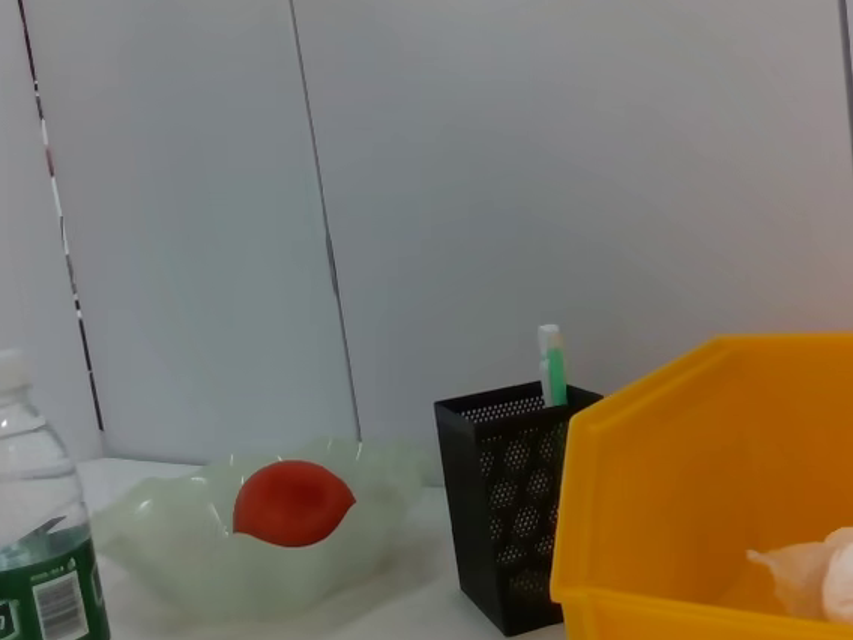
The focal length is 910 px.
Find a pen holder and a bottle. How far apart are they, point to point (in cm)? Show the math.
Pen holder: at (517, 525), depth ≈ 45.3 cm
Bottle: at (23, 553), depth ≈ 41.6 cm
Gap in the image plane ≈ 22.7 cm
Depth gap = 45.3 - 41.6 = 3.7 cm
Straight-line distance = √(gap in the image plane² + depth gap²) = √(22.7² + 3.7²) = 23.0 cm
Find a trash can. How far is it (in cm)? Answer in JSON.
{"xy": [690, 553], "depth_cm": 44.0}
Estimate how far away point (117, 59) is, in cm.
87.5
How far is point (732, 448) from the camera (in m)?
0.491
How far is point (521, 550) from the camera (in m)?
0.454
